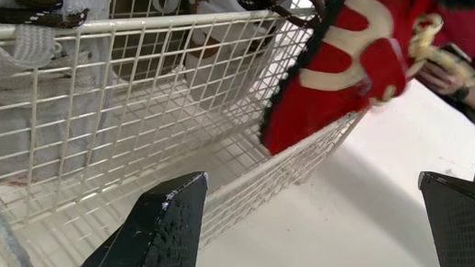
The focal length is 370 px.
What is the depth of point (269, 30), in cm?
21.2
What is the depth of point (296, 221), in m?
0.30
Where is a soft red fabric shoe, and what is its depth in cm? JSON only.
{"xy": [353, 62], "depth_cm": 21.4}
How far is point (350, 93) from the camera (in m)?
0.23
